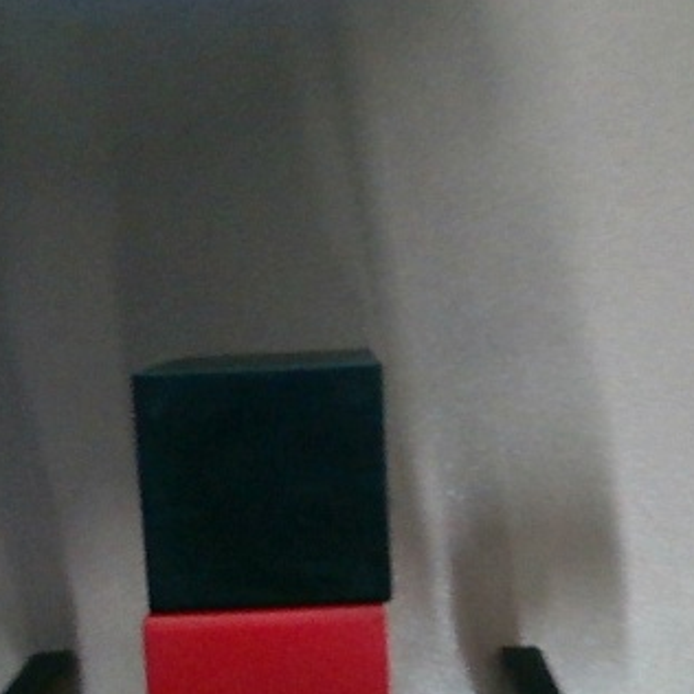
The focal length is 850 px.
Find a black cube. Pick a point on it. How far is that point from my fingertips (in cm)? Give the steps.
Where the fingertips would meet: pixel (287, 675), depth: about 16.4 cm
Black cube: pixel (262, 462), depth: about 11.4 cm
Ahead = object depth - fingertip depth = 11.4 - 16.4 = -5.0 cm
Right of the fingertips: about 0.0 cm
Down from the fingertips: about -4.7 cm
Distance = sqrt(ahead^2 + right^2 + down^2) = sqrt((-5.0)^2 + 0.0^2 + (-4.7)^2) = 6.9 cm
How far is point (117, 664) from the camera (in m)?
0.159
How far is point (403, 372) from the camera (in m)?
0.156
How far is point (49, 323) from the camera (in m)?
0.154
